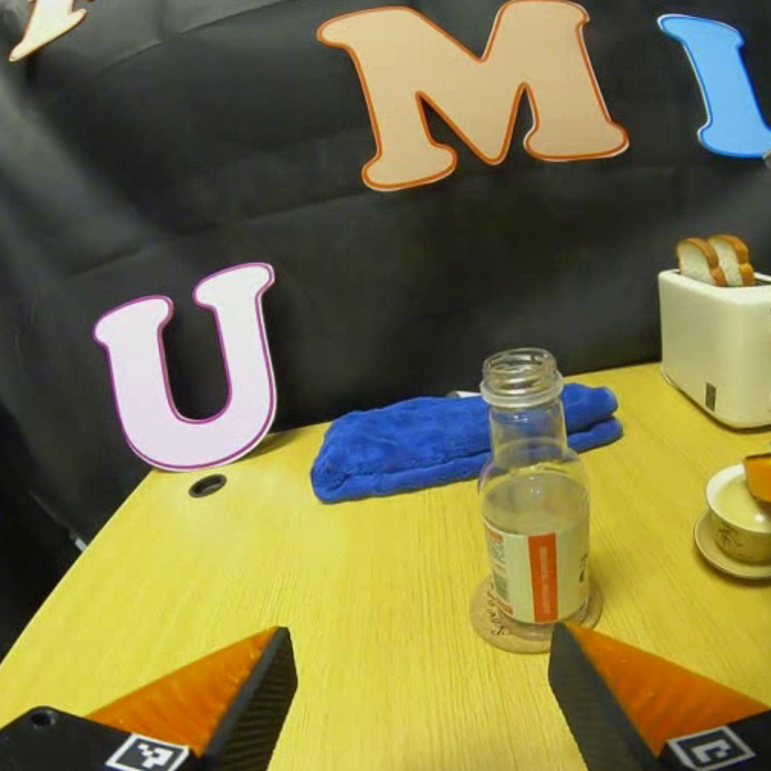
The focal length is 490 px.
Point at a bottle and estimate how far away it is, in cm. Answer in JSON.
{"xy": [535, 506], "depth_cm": 22.9}
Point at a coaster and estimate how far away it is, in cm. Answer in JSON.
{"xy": [496, 629], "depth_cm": 29.0}
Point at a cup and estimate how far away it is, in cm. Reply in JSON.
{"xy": [748, 518], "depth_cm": 26.4}
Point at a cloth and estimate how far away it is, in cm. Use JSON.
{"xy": [420, 438], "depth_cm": 52.2}
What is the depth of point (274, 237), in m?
0.572
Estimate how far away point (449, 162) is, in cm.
51.5
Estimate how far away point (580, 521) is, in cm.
23.7
